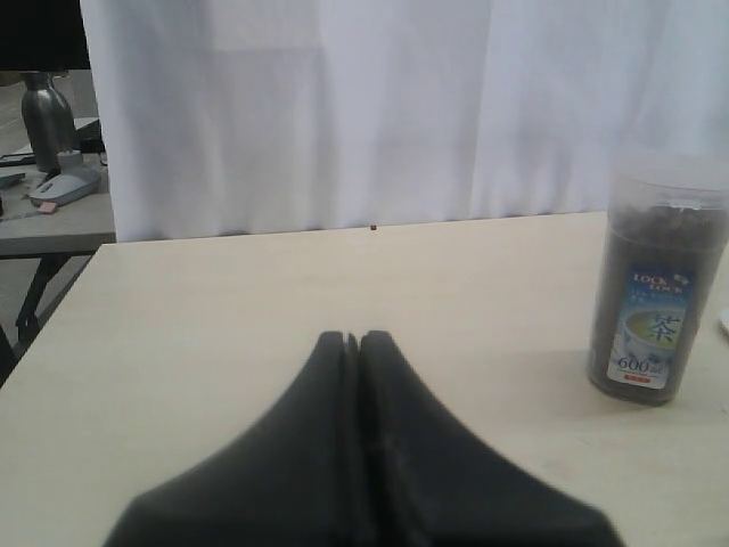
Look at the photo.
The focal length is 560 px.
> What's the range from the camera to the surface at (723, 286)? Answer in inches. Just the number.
21.8
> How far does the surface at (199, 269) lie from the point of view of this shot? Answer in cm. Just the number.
61.2
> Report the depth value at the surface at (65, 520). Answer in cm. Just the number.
33.5
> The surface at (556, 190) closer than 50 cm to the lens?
No
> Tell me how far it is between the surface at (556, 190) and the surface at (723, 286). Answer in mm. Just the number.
217
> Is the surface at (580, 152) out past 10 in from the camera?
Yes
